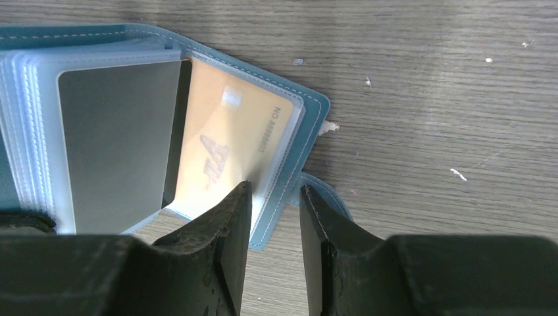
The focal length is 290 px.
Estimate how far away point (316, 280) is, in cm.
8.0
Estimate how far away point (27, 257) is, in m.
0.033
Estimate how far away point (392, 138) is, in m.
0.130
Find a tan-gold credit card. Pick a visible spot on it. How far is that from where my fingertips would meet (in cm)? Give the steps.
Where the fingertips would meet: at (274, 191), depth: about 14.9 cm
Tan-gold credit card: at (239, 114), depth: about 13.5 cm
Ahead = object depth - fingertip depth = 13.5 - 14.9 = -1.4 cm
Right of the fingertips: about -1.7 cm
Down from the fingertips: about -3.8 cm
Total distance = sqrt(ahead^2 + right^2 + down^2) = sqrt((-1.4)^2 + (-1.7)^2 + (-3.8)^2) = 4.4 cm
